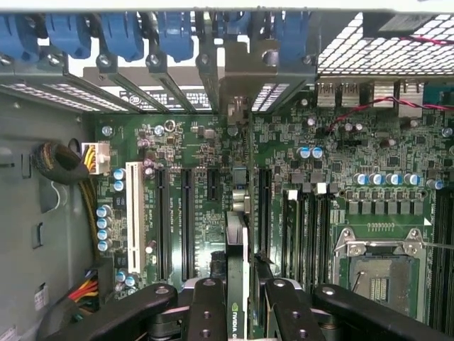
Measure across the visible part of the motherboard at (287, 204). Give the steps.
True span ~ 27.3 cm
Edges: (99, 190), (435, 216)
Span in the image = sqrt((435 - 99)**2 + (216 - 190)**2) = 337 px
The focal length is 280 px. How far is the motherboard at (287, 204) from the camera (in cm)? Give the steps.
Distance from the camera = focal length * true span / span in the image = 280 * 27.3 / 337 = 22.7 cm
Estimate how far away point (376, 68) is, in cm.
16.9
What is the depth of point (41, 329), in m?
0.166
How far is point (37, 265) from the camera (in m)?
0.167
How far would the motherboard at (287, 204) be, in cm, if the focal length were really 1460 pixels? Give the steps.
Distance from the camera = focal length * true span / span in the image = 1460 * 27.3 / 337 = 118.3 cm
